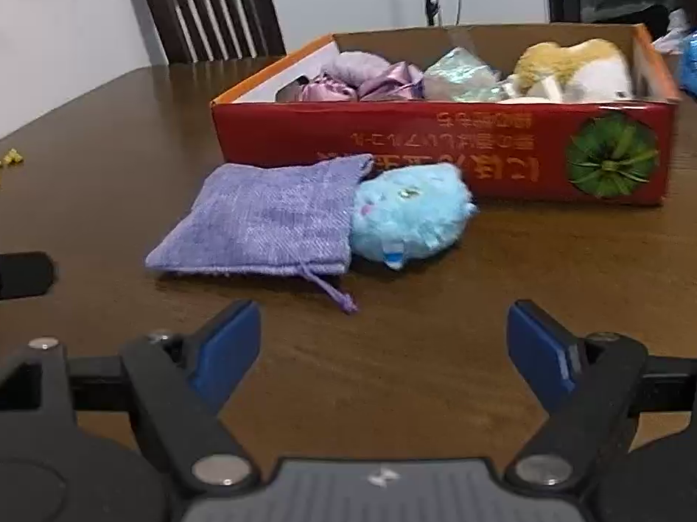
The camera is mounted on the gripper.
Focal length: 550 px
Width-wise, the blue plush comes in at 0.070 meters.
Of the red box and the blue plush, the shallower in depth is the blue plush.
The distance separating the purple pouch seen at (x=267, y=220) and the red box seen at (x=458, y=154) is roughly 0.124 meters.
The distance between the lens and the purple pouch is 0.307 meters.
